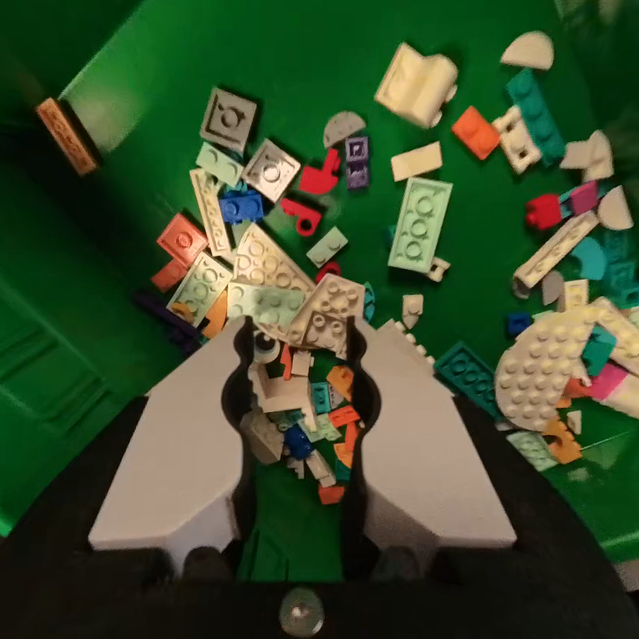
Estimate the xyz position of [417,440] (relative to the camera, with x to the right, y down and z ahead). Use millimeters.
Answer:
(21, 27, 80)

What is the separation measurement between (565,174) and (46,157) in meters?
0.193

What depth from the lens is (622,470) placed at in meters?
0.174

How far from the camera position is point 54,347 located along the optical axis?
4.66 inches

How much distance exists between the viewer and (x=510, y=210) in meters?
0.149

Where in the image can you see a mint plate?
[420, 224]

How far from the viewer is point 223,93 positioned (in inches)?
5.28

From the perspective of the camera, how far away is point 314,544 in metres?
0.175

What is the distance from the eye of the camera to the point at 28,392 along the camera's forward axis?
0.342 feet

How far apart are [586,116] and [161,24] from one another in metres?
0.145

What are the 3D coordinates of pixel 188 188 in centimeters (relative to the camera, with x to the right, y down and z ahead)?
(-5.1, -4.9, 14.9)

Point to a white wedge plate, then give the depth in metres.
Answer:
[329, 313], 0.156 metres

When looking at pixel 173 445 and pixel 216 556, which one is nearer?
pixel 216 556

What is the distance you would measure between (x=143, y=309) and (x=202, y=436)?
0.103 meters

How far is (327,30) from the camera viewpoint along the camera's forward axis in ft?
0.431

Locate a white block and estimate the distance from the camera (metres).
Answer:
[416,83], 0.129 metres

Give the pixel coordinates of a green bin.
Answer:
(5, 251)

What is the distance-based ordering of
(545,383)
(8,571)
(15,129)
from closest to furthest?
(8,571)
(15,129)
(545,383)

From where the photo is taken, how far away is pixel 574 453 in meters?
0.183

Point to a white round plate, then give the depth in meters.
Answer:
(538, 371), 0.162 meters

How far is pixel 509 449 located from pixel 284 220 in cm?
11.3

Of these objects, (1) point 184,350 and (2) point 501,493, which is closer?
(2) point 501,493
